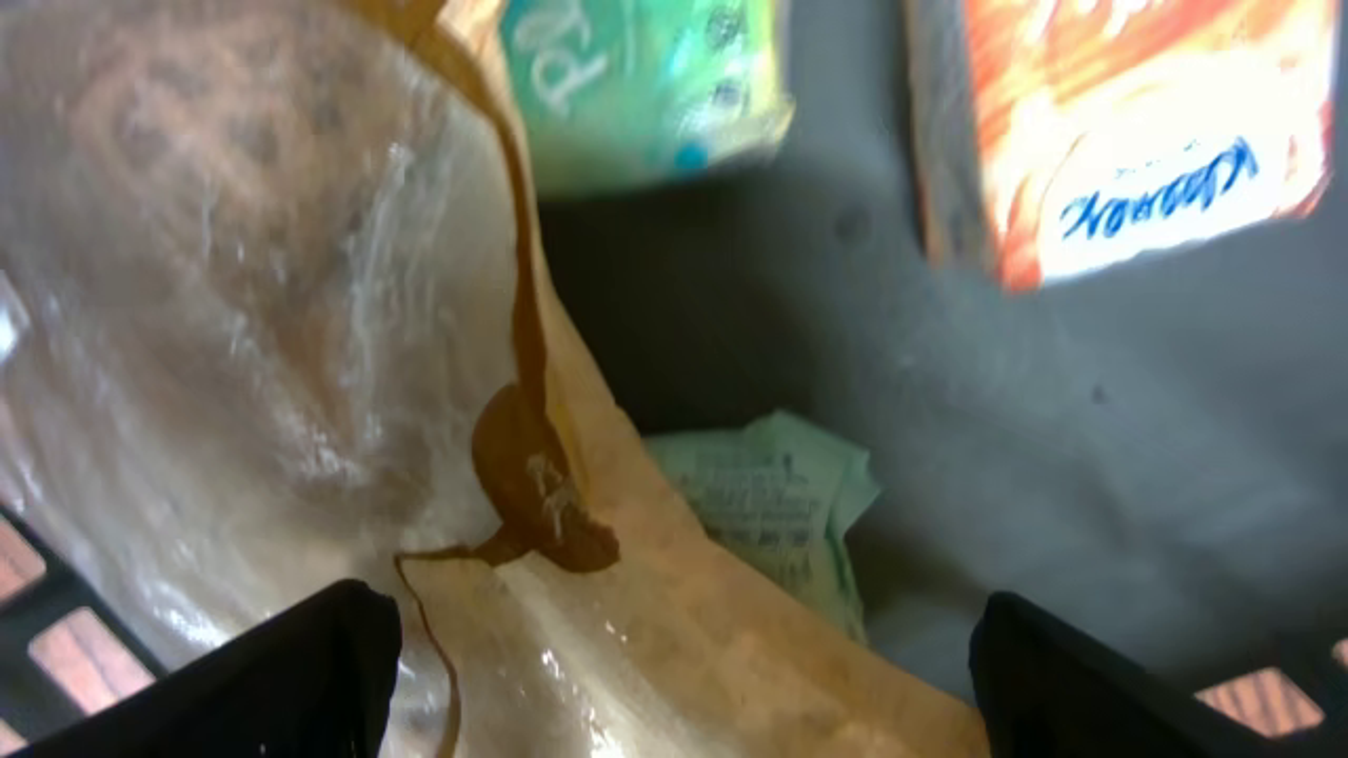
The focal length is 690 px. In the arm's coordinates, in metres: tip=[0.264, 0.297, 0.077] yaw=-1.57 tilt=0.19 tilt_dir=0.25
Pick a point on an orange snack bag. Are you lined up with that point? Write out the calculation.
Orange snack bag: at (1148, 104)
Spot straight below the gripper: (685, 468)
Error right in the image ~ 0.067 m
Error up in the image ~ 0.070 m
Image right, in the arm's axes = (cos(yaw), sin(yaw)) = (cos(-1.57), sin(-1.57)) = (0.001, -1.000)
Image up, in the arm's axes = (-sin(yaw), cos(yaw)) = (1.000, 0.001)
Move = error right * image right + error up * image up = 0.067 * (0.001, -1.000) + 0.070 * (1.000, 0.001) = (0.070, -0.067) m
Goal = tip + move = (0.264, 0.297) + (0.070, -0.067) = (0.334, 0.230) m
Distance to move = sqrt(0.070**2 + (-0.067)**2) = 0.097 m
Lined up (within 0.02 m)? 0.097 >= 0.02, so no
